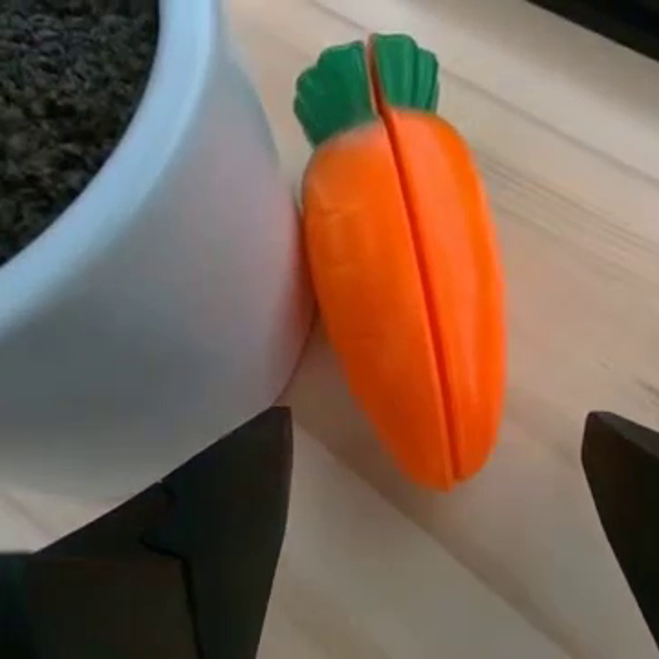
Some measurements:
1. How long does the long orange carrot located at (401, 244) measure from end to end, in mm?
90mm
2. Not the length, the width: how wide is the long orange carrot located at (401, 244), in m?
0.034m
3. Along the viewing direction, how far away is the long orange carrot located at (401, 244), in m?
0.103m
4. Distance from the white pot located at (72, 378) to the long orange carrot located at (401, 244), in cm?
5.6cm
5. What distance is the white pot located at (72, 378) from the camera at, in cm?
7.1cm
